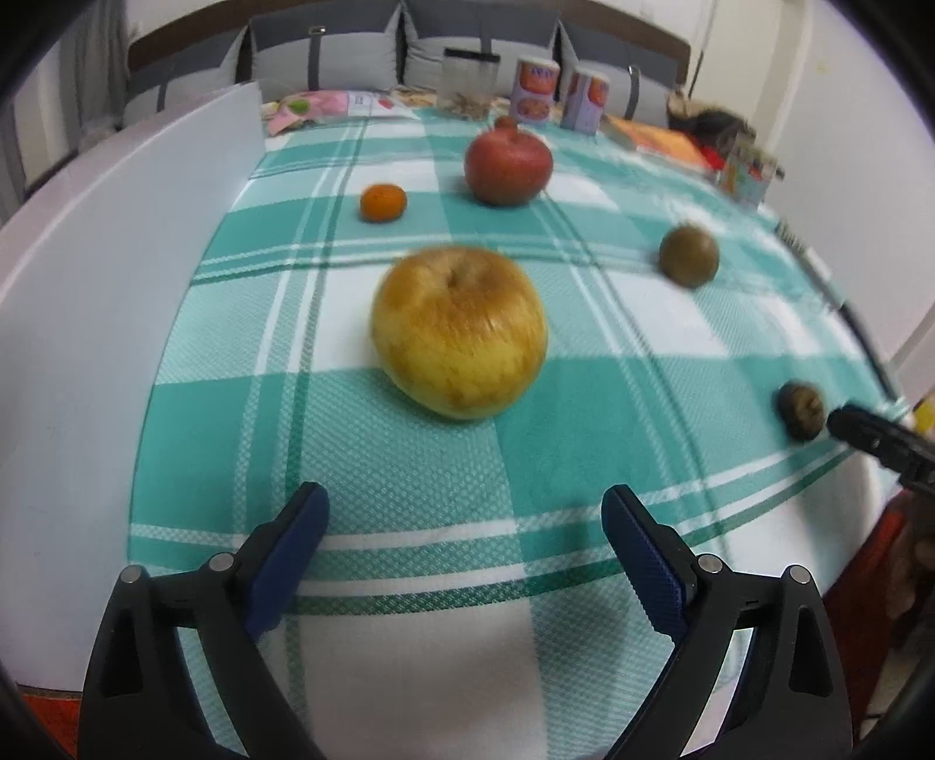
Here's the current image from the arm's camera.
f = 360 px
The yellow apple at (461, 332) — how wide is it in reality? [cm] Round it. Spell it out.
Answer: Six centimetres.
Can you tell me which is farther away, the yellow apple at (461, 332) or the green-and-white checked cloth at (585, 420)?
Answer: The green-and-white checked cloth.
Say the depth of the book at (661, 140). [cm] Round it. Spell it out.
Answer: Forty-nine centimetres.
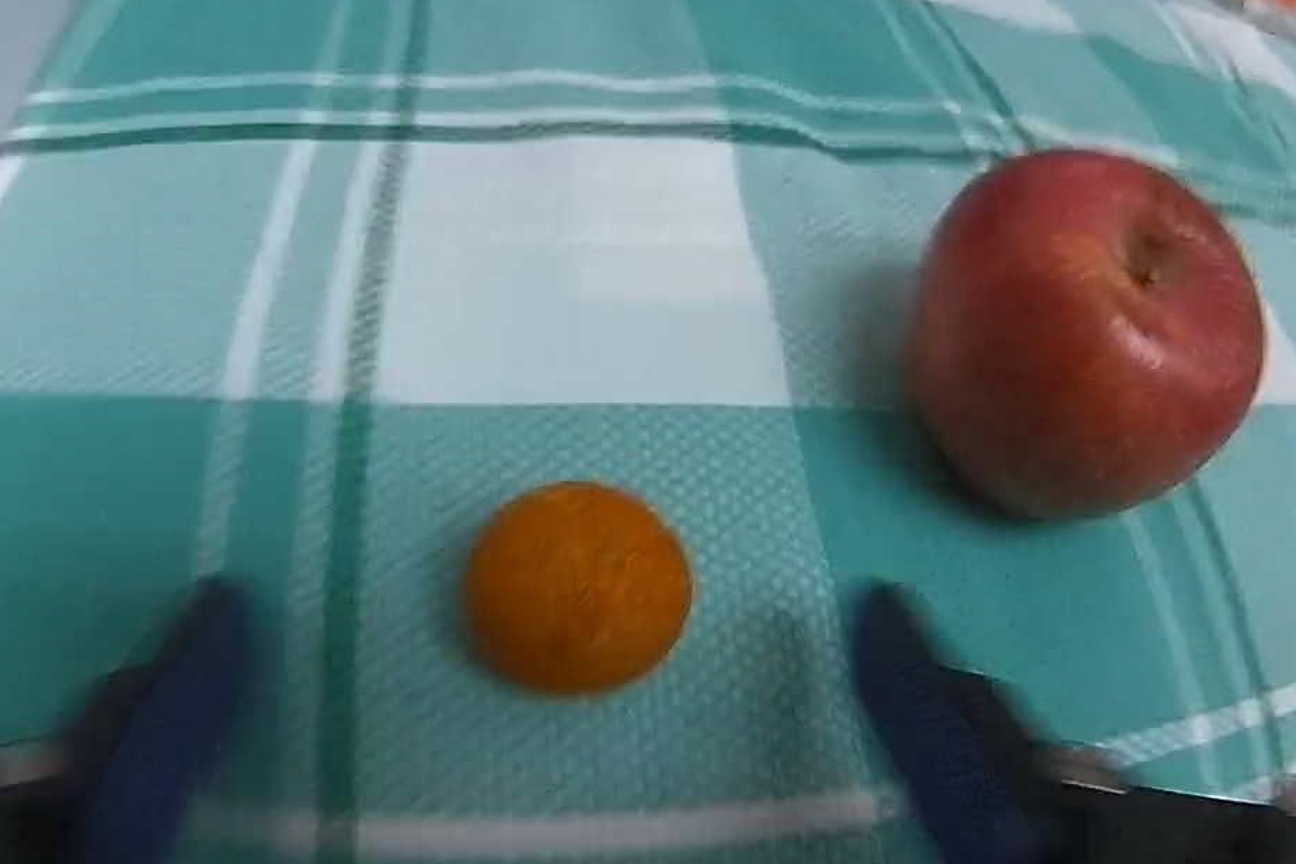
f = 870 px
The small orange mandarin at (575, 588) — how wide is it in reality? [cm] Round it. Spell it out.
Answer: Three centimetres.
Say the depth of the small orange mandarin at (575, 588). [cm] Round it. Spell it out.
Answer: Eleven centimetres.
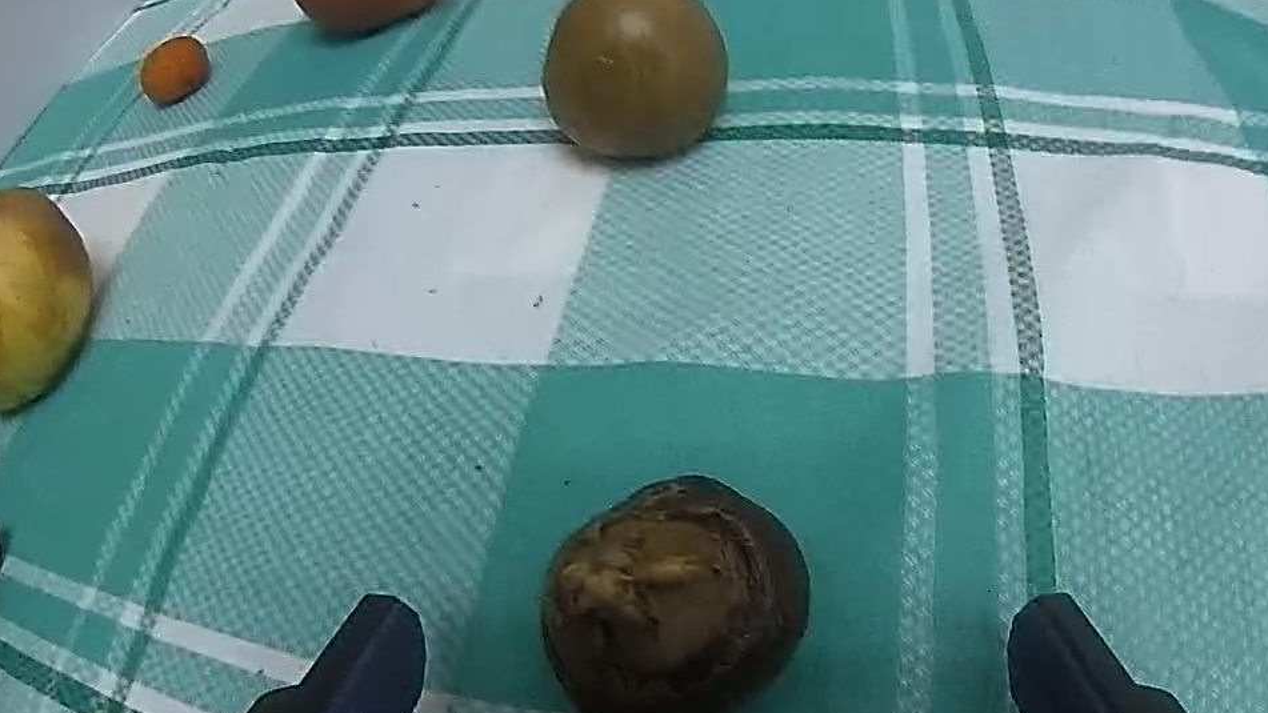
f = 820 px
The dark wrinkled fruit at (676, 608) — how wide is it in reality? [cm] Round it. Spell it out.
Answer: Four centimetres.
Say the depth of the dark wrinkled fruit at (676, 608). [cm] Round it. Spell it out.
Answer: Eleven centimetres.
